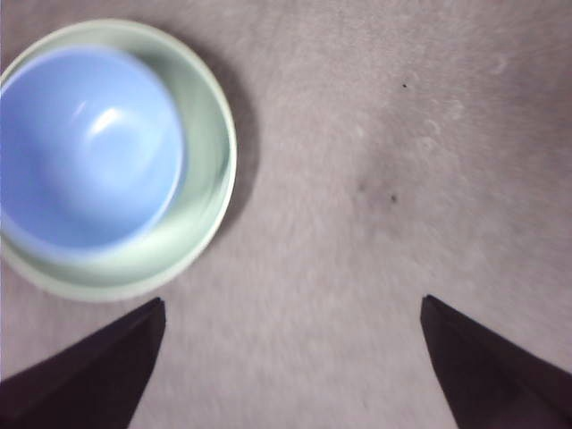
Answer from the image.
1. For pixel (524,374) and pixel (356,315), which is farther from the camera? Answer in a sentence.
My answer is pixel (356,315).
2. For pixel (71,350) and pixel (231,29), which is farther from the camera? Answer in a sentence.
My answer is pixel (231,29).
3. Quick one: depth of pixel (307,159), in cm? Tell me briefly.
About 29.7 cm.
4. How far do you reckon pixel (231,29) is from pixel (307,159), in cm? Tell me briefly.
11.5 cm or so.
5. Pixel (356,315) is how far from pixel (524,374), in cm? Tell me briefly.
approx 21.8 cm
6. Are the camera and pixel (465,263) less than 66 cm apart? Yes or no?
Yes
